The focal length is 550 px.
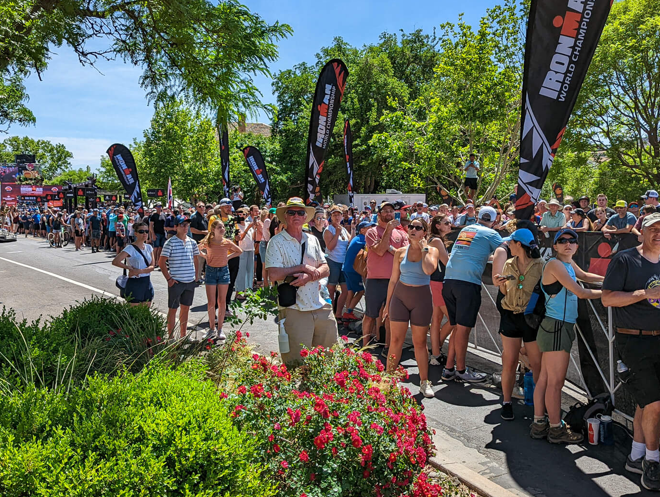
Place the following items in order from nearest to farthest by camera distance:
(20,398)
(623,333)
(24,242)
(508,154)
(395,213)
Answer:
1. (20,398)
2. (623,333)
3. (395,213)
4. (508,154)
5. (24,242)

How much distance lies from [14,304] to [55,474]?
11.1 meters

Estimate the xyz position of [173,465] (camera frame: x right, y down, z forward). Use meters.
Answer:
(-0.74, 1.03, 2.58)

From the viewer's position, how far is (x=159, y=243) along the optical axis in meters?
18.2

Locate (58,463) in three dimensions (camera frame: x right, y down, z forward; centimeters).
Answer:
(-124, 98, 246)

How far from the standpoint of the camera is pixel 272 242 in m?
5.27

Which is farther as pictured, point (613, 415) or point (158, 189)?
point (158, 189)

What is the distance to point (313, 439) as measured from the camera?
3359 mm

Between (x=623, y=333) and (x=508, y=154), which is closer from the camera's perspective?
(x=623, y=333)

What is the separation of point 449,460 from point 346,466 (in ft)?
5.29

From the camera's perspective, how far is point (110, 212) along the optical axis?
25129 mm

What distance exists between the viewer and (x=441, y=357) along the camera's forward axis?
297 inches

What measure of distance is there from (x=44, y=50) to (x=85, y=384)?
530cm

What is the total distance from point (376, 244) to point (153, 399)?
16.6ft

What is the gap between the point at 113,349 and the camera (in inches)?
200

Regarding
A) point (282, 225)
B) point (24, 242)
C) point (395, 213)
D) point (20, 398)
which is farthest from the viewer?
point (24, 242)

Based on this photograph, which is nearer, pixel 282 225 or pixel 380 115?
pixel 282 225

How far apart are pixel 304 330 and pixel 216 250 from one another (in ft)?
11.8

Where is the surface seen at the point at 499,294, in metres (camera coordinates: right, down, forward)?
(1.88, 0.52, 6.26)

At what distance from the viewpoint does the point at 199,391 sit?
10.8ft

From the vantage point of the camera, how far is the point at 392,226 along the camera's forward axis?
7.69 metres

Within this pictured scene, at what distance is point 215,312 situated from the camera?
8.94m

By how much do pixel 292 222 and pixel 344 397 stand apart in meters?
2.17
